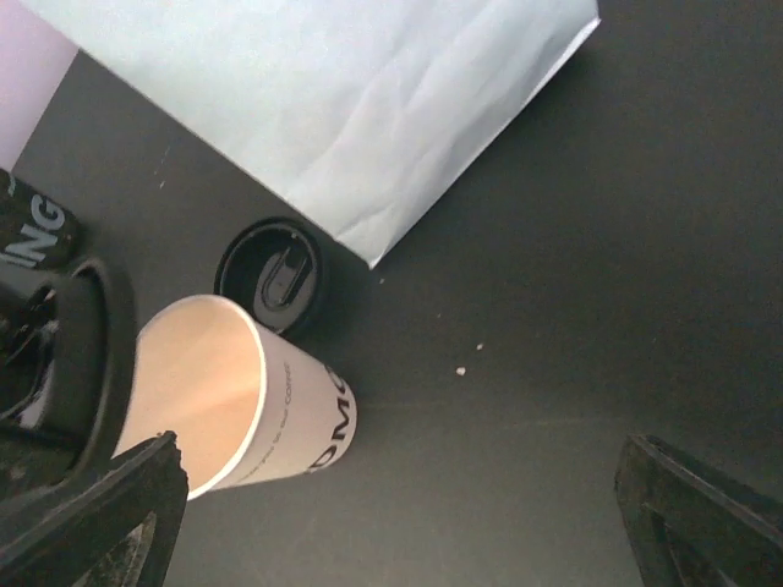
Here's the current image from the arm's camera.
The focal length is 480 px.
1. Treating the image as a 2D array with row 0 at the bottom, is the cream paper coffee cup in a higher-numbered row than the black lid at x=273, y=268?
no
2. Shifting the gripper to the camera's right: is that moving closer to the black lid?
no
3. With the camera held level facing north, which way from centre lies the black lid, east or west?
west
